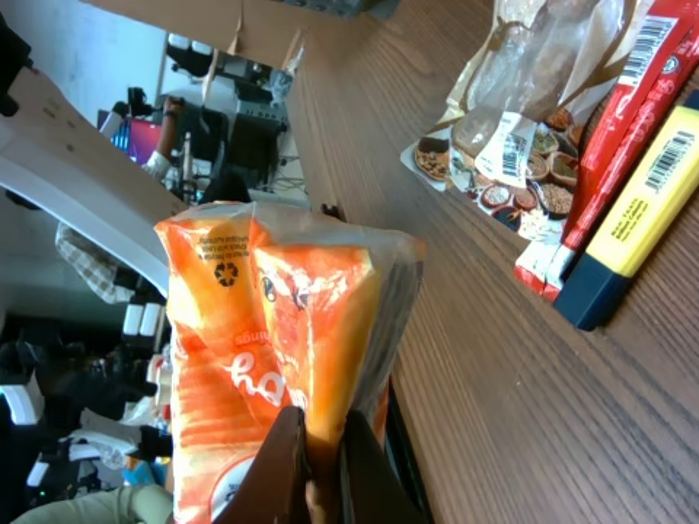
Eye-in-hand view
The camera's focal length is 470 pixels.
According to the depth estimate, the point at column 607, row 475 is 22.4 cm from the camera.
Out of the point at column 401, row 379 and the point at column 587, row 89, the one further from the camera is the point at column 401, row 379.
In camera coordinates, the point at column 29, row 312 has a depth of 368.2 cm.
